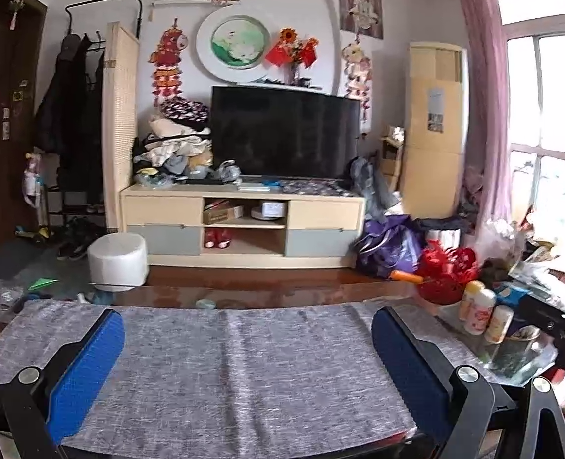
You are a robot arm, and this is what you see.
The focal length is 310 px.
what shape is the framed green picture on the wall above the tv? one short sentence The framed picture is round.
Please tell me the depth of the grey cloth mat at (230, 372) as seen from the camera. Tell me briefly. 19.1 inches or so.
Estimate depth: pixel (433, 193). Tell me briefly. Close to 78.7 inches.
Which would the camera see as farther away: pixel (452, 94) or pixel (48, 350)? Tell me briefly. Pixel (452, 94) is the farther one.
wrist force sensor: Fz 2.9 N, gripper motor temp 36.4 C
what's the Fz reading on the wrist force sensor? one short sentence The wrist force sensor reads 2.9 N for Fz.
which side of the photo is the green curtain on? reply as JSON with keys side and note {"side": "right", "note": "the curtain is pink, not green"}
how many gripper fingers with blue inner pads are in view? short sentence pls There are two gripper fingers with blue inner pads.
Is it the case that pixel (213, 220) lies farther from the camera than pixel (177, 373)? Yes
